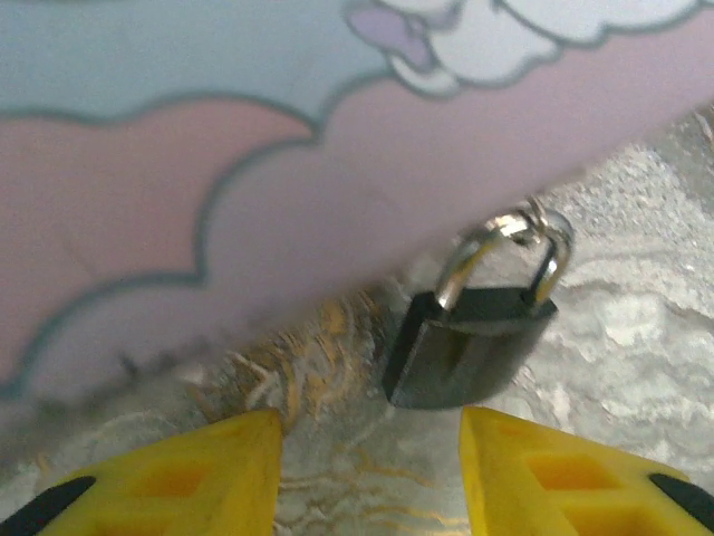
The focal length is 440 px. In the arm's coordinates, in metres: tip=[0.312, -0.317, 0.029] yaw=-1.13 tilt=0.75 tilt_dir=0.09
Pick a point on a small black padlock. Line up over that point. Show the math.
Small black padlock: pixel (469, 350)
Spot straight below the gripper: (355, 428)
Offset right in the image ≈ 0.017 m
Offset up in the image ≈ 0.016 m
Image right, in the arm's axes = (cos(yaw), sin(yaw)) = (cos(-1.13), sin(-1.13)) = (0.427, -0.904)
Image up, in the arm's axes = (-sin(yaw), cos(yaw)) = (0.904, 0.427)
Move = offset right × image right + offset up × image up = 0.017 × (0.427, -0.904) + 0.016 × (0.904, 0.427) = (0.022, -0.009) m
Goal = tip + move = (0.312, -0.317) + (0.022, -0.009) = (0.334, -0.326) m
Length of the move = √(0.022² + (-0.009)²) = 0.024 m
Lined up to begin with (within 0.02 m)? 0.024 ≥ 0.02, so no
